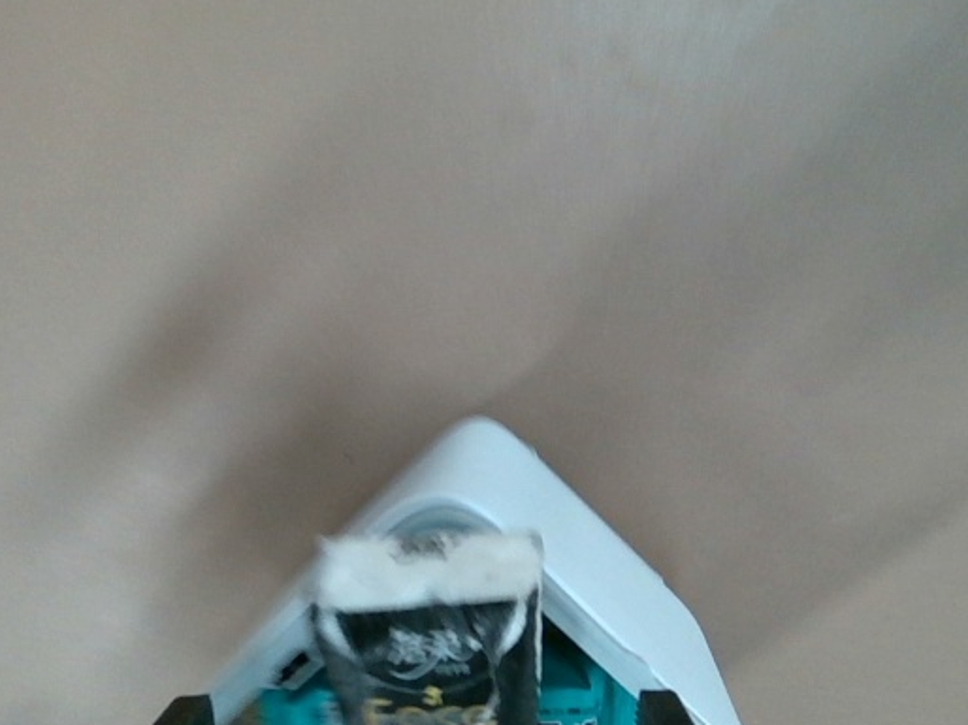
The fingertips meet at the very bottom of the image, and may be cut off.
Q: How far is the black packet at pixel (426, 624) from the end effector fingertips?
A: around 0.8 inches
